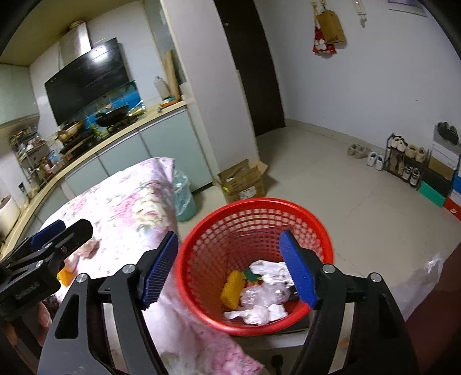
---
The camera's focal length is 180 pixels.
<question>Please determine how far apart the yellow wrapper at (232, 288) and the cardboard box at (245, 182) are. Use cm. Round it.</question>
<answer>88 cm.</answer>
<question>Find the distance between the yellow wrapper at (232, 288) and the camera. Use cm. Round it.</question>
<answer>29 cm.</answer>
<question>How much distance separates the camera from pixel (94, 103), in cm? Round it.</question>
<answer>118 cm.</answer>
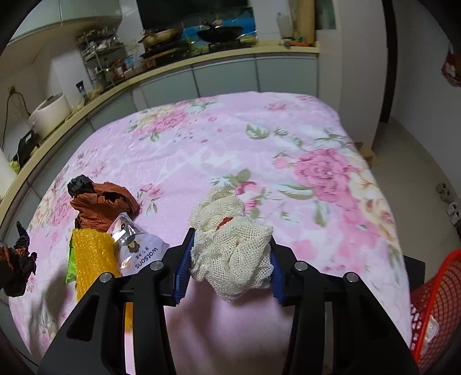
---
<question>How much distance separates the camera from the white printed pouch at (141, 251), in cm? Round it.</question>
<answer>12 cm.</answer>
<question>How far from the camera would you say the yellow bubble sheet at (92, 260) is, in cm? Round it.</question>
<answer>9 cm.</answer>
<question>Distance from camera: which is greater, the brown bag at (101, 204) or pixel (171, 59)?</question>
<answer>Pixel (171, 59).</answer>
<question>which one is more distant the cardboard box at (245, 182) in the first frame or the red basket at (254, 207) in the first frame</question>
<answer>The cardboard box.</answer>
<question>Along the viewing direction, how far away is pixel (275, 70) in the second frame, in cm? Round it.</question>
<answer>82 cm.</answer>
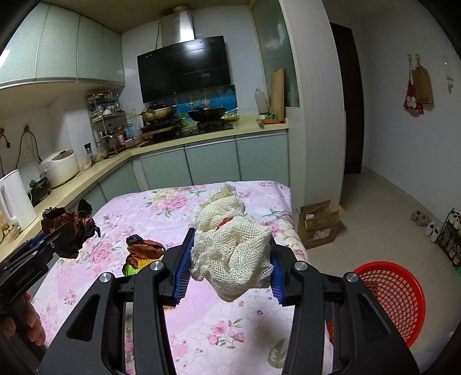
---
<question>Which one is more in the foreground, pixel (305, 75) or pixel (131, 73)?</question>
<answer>Pixel (305, 75).</answer>
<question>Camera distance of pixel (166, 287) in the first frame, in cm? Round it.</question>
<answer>19 cm.</answer>
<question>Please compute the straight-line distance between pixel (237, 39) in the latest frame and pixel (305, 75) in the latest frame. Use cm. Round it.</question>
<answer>102 cm.</answer>
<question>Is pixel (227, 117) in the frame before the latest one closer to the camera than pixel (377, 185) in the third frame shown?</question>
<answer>Yes.</answer>
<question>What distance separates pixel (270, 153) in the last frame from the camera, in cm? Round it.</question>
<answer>124 cm.</answer>
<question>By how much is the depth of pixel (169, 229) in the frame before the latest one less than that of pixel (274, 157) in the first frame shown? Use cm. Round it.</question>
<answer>152 cm.</answer>
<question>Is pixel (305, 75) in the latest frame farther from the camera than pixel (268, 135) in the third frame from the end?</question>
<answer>No.</answer>
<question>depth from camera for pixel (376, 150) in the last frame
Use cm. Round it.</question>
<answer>161 cm.</answer>
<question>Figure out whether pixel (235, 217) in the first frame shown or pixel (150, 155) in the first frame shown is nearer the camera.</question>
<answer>Pixel (235, 217) in the first frame shown.</answer>
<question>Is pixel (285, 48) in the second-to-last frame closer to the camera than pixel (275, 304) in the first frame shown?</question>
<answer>No.</answer>
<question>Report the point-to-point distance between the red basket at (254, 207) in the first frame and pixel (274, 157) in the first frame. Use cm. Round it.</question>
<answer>149 cm.</answer>
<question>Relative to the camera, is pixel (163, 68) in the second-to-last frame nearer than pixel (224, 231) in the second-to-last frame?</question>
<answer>No.</answer>
